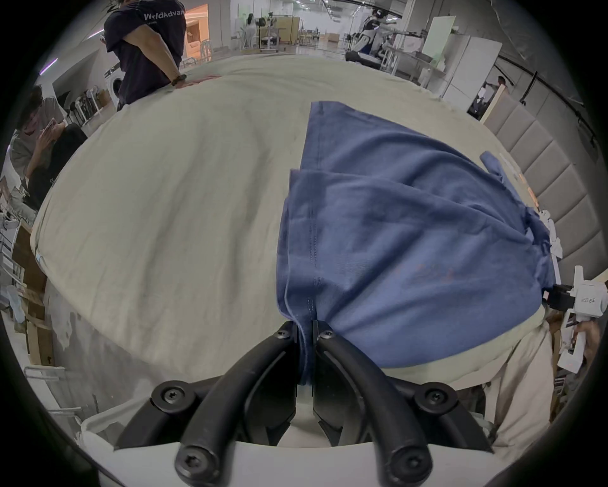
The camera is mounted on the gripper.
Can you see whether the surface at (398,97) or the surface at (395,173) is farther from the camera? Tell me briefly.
The surface at (398,97), I'd say.

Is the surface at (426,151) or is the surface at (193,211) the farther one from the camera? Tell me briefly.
Looks like the surface at (426,151).

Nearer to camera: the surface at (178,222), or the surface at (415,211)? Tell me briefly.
That's the surface at (178,222).

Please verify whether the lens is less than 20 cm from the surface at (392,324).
yes

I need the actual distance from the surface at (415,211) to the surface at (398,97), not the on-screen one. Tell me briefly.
Roughly 45.3 cm.

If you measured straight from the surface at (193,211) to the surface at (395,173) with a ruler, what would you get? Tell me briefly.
21.1 cm or so.

